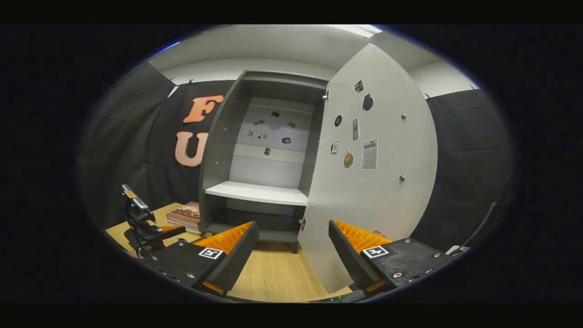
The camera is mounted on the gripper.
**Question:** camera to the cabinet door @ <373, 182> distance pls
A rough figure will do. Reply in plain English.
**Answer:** I'd say 19 cm.

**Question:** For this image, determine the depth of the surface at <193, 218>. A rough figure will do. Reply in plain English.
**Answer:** Roughly 57 cm.

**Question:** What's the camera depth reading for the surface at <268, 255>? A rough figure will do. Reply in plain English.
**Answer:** That's 54 cm.

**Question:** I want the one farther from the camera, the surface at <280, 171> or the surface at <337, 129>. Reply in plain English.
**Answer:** The farther one is the surface at <280, 171>.

